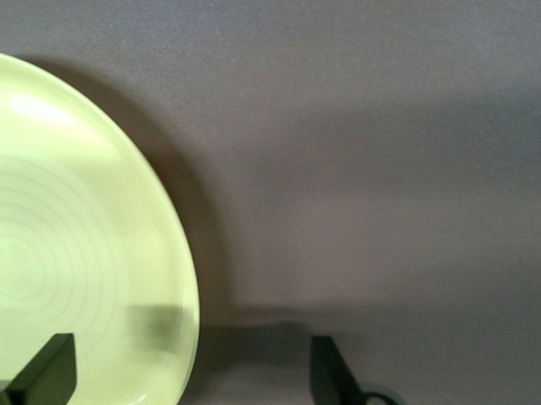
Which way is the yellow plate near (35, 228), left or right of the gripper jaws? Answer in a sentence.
Relative to the end effector, the yellow plate near (35, 228) falls on the left.
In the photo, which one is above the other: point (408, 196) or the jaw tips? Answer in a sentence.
Point (408, 196) appears above the jaw tips in the photo.
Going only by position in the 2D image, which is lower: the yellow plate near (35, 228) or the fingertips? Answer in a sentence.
In the 2D image, the fingertips appear lower than the yellow plate near (35, 228).
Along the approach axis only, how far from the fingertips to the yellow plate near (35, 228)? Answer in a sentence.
The fingertips would draw even with the yellow plate near (35, 228) after a forward move of 12 millimeters.
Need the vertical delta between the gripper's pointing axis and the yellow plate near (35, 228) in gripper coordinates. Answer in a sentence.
The tool-frame vertical offset from the gripper line to the yellow plate near (35, 228) comes out to 46 millimeters up.
